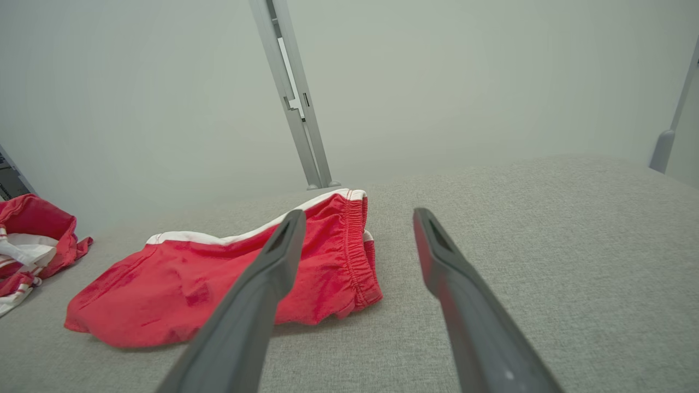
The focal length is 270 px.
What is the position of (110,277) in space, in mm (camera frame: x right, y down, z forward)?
(-268, 92, 294)

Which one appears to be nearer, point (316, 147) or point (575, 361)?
point (575, 361)

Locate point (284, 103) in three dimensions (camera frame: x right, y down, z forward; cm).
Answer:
(-17.0, -24.9, 72.0)

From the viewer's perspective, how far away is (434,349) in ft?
0.644

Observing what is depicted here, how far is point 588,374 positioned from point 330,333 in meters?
0.180

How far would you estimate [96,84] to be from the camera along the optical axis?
71.5 centimetres

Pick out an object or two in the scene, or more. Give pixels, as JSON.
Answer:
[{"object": "red garment", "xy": [229, 278]}]

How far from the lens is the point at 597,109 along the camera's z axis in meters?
0.674

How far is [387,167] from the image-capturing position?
787 mm

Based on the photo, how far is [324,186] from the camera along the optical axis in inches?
32.67

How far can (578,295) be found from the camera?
0.685 feet

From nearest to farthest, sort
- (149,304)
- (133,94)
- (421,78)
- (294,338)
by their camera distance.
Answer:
1. (294,338)
2. (149,304)
3. (421,78)
4. (133,94)

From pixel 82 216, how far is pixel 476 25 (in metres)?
1.377

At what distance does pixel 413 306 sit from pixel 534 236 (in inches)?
6.00

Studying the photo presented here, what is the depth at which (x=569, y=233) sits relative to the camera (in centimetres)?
26.8

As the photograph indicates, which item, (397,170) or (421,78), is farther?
(397,170)

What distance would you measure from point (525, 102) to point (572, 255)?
0.577 m

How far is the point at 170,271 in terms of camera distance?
0.920 ft
